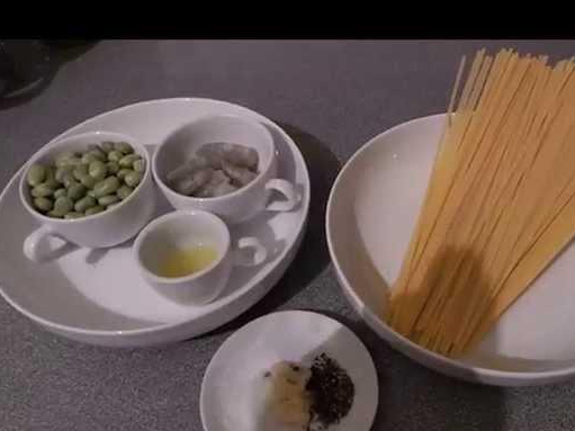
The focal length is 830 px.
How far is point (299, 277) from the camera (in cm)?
62.3
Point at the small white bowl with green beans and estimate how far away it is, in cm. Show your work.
Position in the image: (88, 191)
Endpoints: (29, 213), (150, 168)
Span in pixels = √((150 − 29)² + (213 − 168)²) = 129 px
Actual span ≈ 9.4 cm
Distance from the camera = focal length × actual span / span in pixels = 830 × 9.4 / 129 = 60.5 cm
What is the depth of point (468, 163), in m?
0.61
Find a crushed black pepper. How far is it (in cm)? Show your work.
Position in the image: (329, 391)
Endpoints: (323, 352), (332, 423)
Span in pixels = √((332 − 323)² + (423 − 352)²) = 72 px
Actual span ≈ 4.7 cm
Distance from the camera = focal length × actual span / span in pixels = 830 × 4.7 / 72 = 54.2 cm
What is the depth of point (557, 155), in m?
0.60
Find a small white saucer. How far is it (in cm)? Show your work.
Position in the image: (250, 384)
Endpoints: (200, 395), (371, 361)
Span in pixels = √((371 − 200)² + (395 − 361)²) = 174 px
Actual span ≈ 11.6 cm
Distance from the camera = focal length × actual span / span in pixels = 830 × 11.6 / 174 = 55.3 cm
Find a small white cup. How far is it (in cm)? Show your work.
Position in the image: (243, 195)
Endpoints: (162, 143), (299, 197)
Span in pixels = √((299 − 162)² + (197 − 143)²) = 147 px
Actual span ≈ 11.1 cm
Distance from the camera = focal length × actual span / span in pixels = 830 × 11.1 / 147 = 62.7 cm
